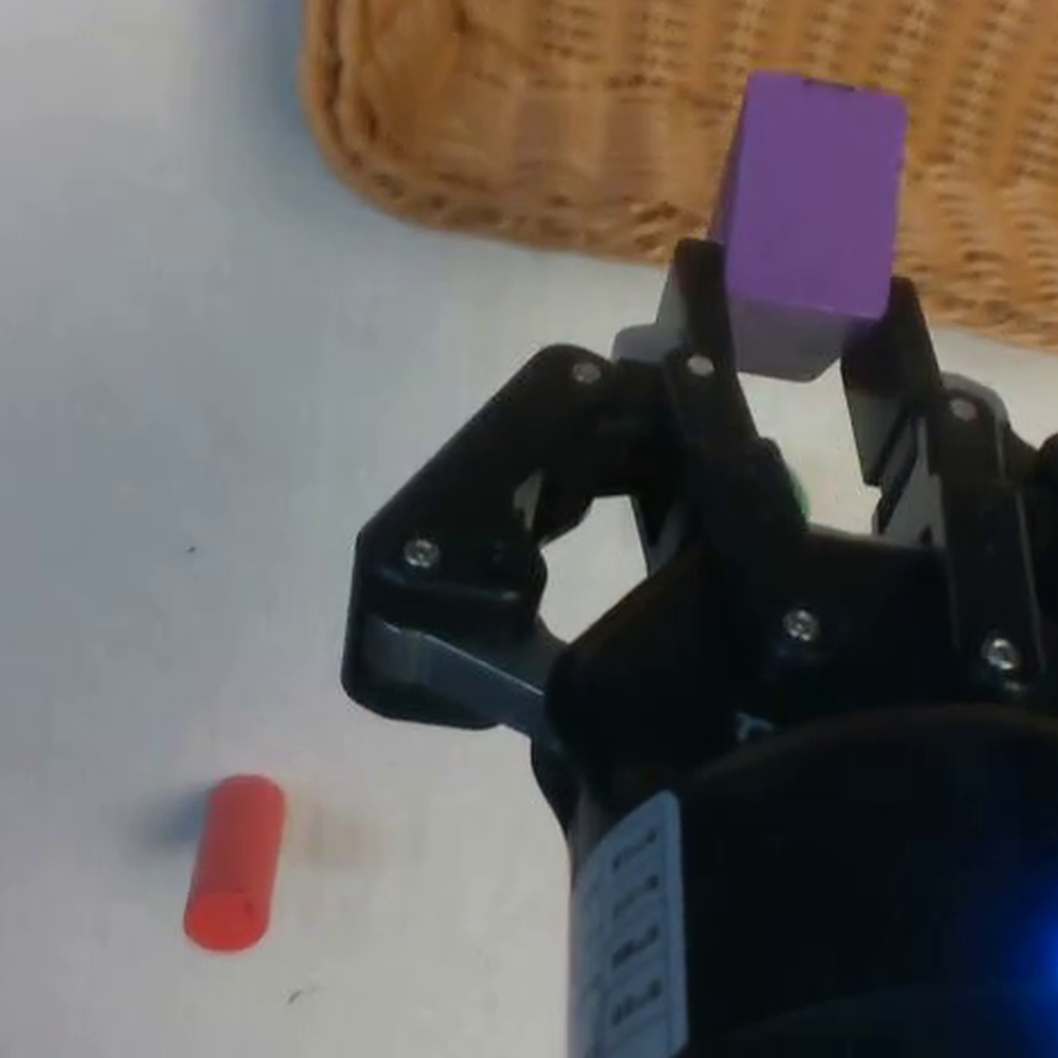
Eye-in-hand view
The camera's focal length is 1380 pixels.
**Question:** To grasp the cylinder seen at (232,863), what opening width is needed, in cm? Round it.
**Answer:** 3 cm

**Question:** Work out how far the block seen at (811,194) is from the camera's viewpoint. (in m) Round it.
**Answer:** 0.22 m

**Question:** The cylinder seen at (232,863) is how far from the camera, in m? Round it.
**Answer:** 0.48 m

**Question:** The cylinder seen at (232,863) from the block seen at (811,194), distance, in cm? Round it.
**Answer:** 35 cm

